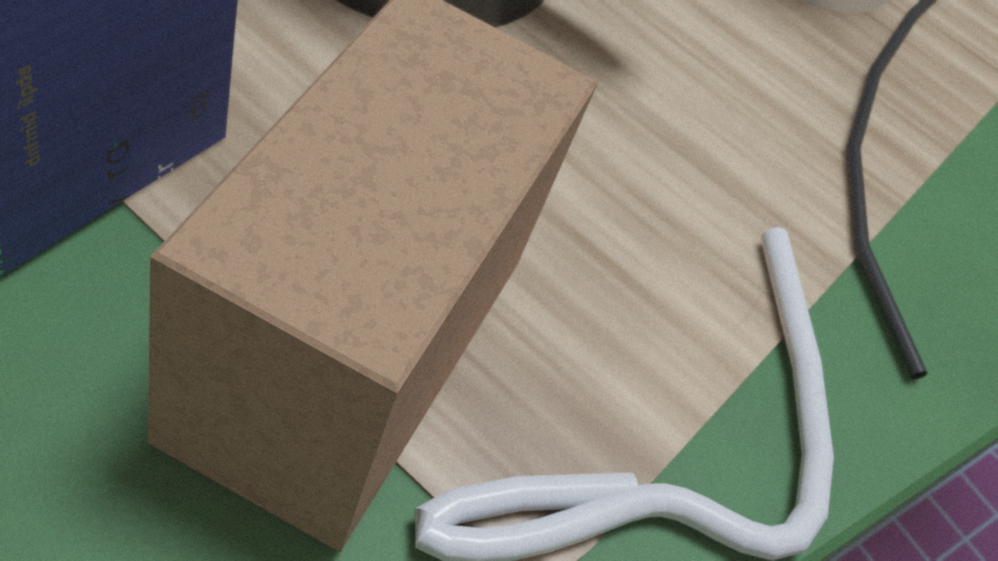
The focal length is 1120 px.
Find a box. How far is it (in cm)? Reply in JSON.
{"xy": [353, 261], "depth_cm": 16.3}
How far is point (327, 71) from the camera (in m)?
0.184
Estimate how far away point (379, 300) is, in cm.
16.0
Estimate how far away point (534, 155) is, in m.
0.185
